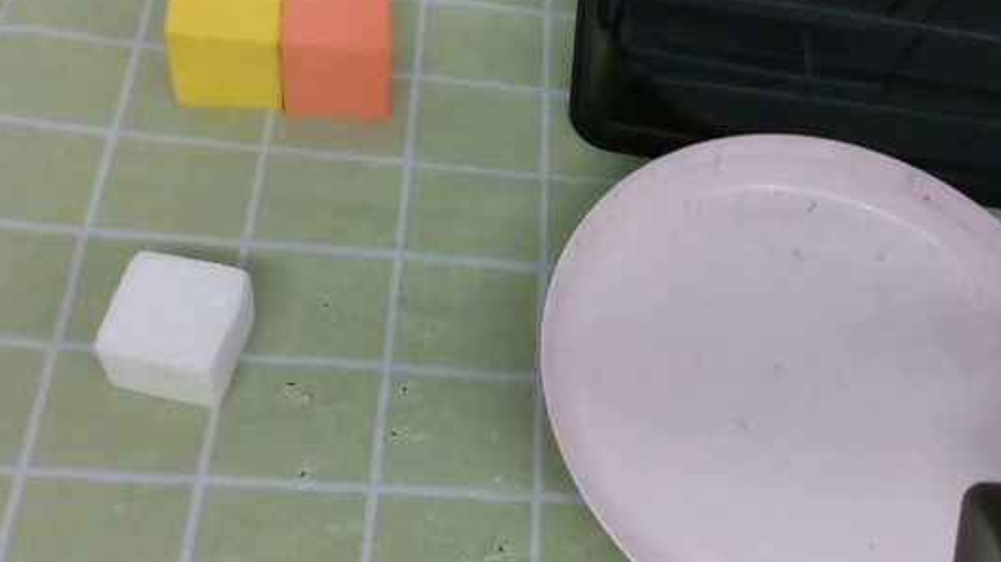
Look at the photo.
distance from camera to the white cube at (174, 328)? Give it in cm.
It's about 33.4 cm away.
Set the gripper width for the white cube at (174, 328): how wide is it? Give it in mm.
Approximately 40 mm.
